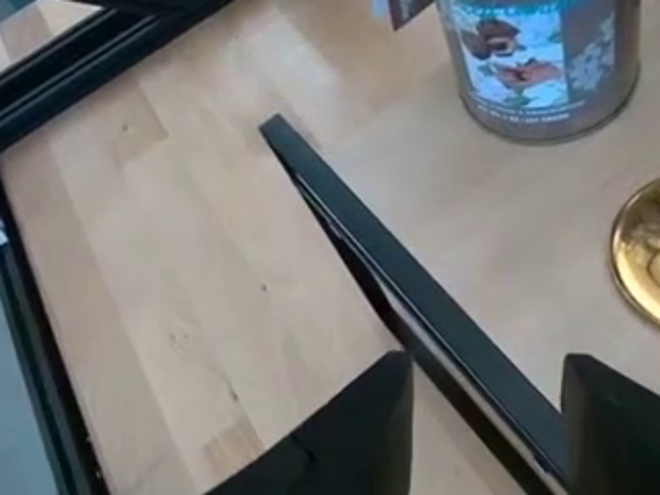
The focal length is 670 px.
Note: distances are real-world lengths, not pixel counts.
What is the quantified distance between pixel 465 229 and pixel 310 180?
0.195 ft

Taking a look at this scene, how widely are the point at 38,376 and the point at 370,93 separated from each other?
0.306 metres

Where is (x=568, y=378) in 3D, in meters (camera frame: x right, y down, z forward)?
(0.037, 0.020, 0.099)

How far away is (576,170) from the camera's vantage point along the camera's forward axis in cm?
24.0

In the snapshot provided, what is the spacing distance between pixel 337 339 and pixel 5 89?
1.361 feet

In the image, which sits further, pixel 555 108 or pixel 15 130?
pixel 15 130

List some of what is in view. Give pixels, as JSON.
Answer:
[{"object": "bar", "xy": [415, 343]}]

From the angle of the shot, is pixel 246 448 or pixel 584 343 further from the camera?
pixel 246 448

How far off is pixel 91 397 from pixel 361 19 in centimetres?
35.5

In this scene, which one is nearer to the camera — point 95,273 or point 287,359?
point 287,359

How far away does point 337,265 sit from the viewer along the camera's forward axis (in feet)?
1.450

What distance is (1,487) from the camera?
1413 millimetres

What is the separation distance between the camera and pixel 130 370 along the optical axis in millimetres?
460

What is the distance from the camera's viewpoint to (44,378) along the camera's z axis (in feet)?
1.577

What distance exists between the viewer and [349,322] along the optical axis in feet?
1.362

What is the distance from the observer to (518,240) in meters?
0.235

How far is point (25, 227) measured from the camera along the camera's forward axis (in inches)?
22.66

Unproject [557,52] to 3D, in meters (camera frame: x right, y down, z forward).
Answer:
(0.076, -0.065, 0.217)
